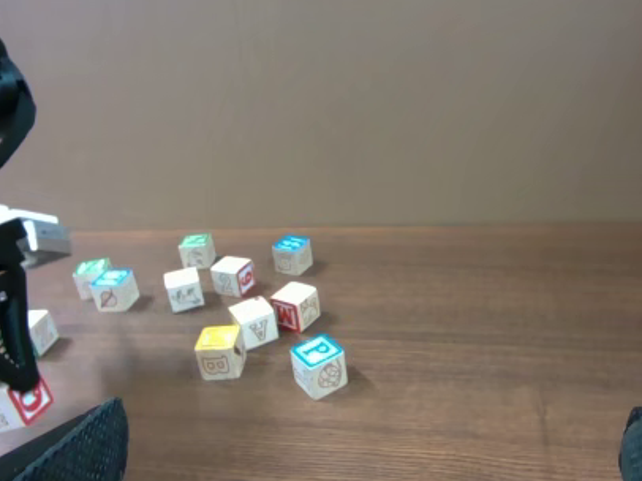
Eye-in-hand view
**Question:** Along the approach axis only, how far from the fingertips to the top cube near <293, 250>, in millimeters?
**Answer:** Approx. 406 mm.

**Question:** Test item: indicate whether the white cube near <255, 318> is located left or right of the gripper.
**Answer:** The answer is left.

**Question:** Where does the pale wooden cube near <219, 348> sit laterally compared with the fingertips, in millimeters?
**Answer:** About 118 mm left.

**Question:** How much farther forward along the gripper's pointing direction is the pale wooden cube near <219, 348> than the fingertips, in millimeters?
**Answer:** Around 245 mm forward.

**Question:** Let me know the depth of the white cube near <255, 318>. In millimeters, please.
**Answer:** About 420 mm from the camera.

**Question:** What side-to-side motion aligns the claw with the top cube near <293, 250>, in millimeters?
**Answer:** It's 87 mm left.

